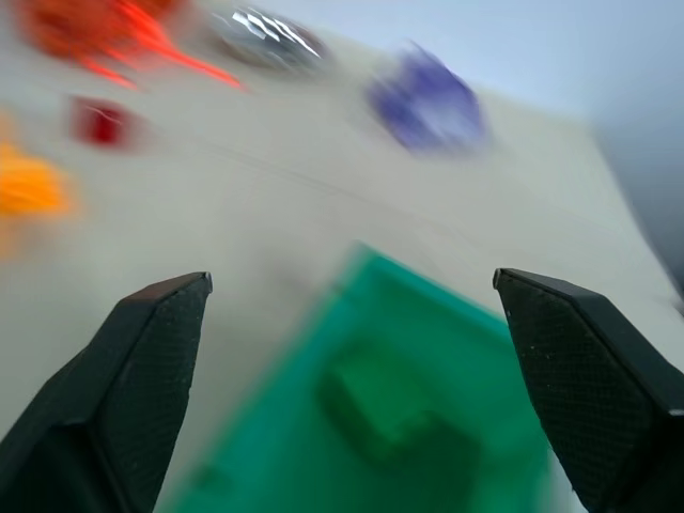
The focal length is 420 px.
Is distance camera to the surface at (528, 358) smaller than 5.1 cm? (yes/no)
No
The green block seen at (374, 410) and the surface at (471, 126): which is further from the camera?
The surface at (471, 126)
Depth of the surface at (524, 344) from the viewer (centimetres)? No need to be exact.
9 cm
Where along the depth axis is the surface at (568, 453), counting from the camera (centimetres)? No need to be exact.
7 cm
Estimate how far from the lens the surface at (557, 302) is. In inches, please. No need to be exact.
3 in
